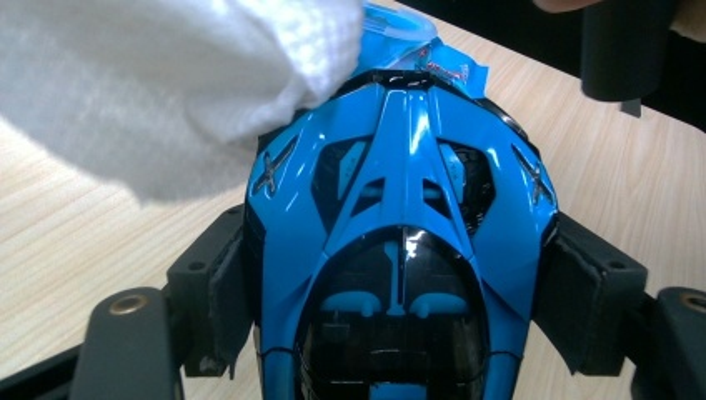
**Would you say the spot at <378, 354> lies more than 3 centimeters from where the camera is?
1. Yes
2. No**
1.

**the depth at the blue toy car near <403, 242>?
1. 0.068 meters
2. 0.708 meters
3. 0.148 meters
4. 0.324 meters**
1.

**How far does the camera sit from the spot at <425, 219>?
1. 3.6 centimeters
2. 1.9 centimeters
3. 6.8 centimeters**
3.

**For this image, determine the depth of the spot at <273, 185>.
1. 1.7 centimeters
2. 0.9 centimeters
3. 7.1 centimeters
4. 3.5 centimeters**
3.

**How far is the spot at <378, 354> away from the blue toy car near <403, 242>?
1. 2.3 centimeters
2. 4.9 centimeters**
1.

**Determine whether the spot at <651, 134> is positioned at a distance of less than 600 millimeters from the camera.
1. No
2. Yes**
2.

